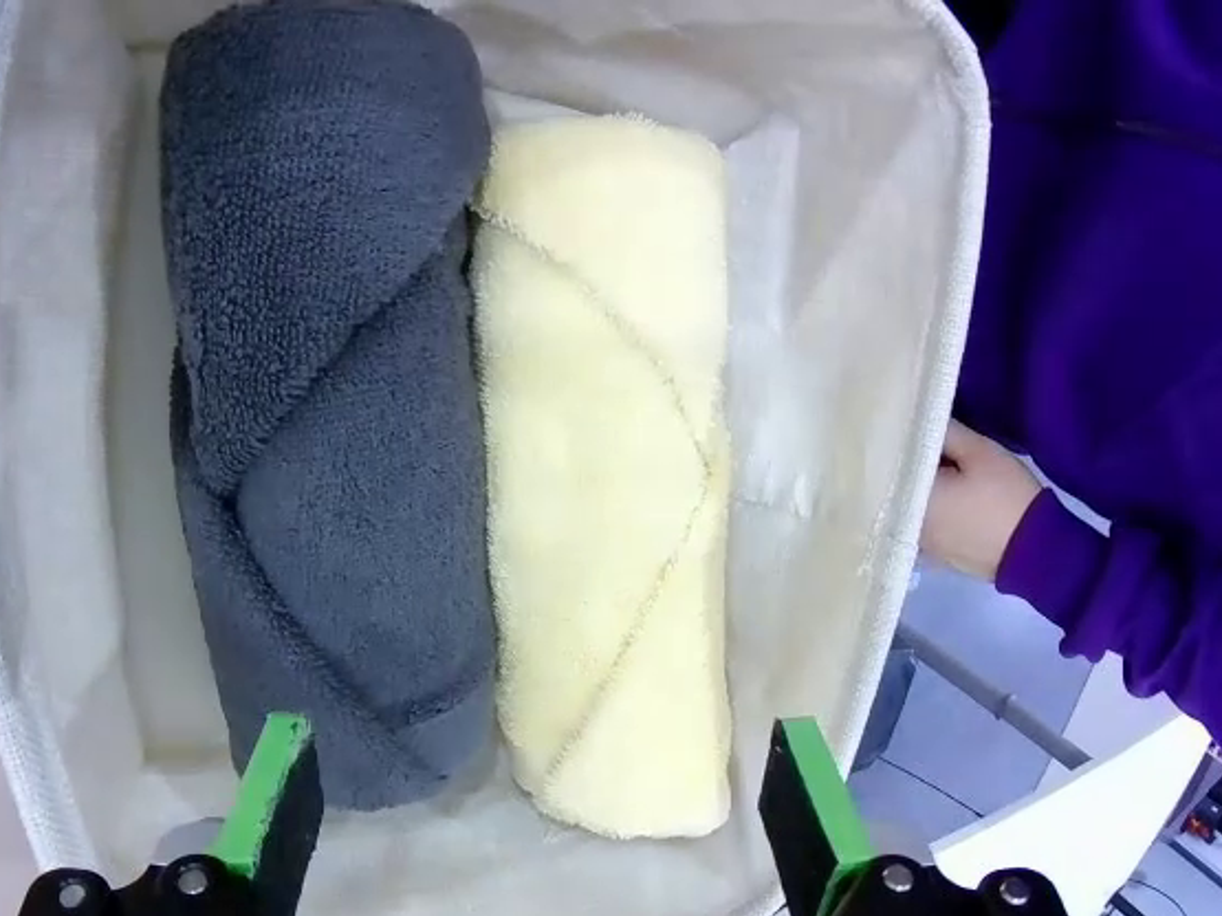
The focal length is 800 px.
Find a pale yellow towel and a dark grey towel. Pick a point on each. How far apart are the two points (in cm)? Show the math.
Pale yellow towel: at (608, 483), depth: about 21.8 cm
Dark grey towel: at (322, 421), depth: about 17.4 cm
Difference in the image plane: about 6.8 cm
Depth difference = 21.8 - 17.4 = 4.4 cm
Straight-line distance = sqrt(difference in the image plane^2 + depth difference^2) = sqrt(6.8^2 + 4.4^2) = 8.1 cm
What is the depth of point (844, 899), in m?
0.092
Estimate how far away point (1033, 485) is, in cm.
41.8
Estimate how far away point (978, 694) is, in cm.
177.1
